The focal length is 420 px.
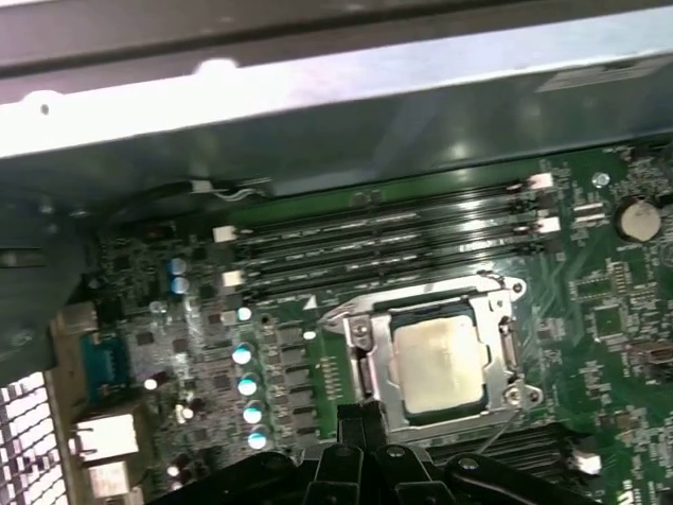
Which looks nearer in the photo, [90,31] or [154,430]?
[90,31]

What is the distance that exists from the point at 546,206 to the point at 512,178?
2.3cm

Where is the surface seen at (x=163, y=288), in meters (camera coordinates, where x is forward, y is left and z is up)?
(0.202, 0.083, -0.017)

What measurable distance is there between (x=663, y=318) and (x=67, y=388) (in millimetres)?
286

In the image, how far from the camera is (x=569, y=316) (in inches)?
8.35

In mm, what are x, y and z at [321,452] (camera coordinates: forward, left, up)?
(108, 4, -52)

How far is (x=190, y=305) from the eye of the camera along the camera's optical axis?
202 mm

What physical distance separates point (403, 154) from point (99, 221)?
0.115 metres

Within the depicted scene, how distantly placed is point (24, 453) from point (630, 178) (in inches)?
11.47

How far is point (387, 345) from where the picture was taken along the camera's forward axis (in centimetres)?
20.0

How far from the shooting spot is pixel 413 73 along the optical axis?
0.188 ft

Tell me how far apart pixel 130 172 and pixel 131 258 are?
0.091 m

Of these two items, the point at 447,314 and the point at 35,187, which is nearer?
the point at 35,187

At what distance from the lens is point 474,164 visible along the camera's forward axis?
20.7 centimetres

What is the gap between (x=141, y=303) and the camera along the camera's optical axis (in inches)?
7.93

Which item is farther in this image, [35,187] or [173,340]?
[173,340]

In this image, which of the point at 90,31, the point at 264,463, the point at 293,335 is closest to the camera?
the point at 90,31

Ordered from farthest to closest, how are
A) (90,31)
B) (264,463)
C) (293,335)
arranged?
(293,335), (264,463), (90,31)

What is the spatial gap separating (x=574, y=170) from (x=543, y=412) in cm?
12.4

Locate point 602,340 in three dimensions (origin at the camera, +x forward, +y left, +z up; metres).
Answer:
(0.213, -0.136, -0.045)

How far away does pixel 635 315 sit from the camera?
21.4cm

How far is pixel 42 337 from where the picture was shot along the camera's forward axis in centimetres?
16.7

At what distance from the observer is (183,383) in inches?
7.97
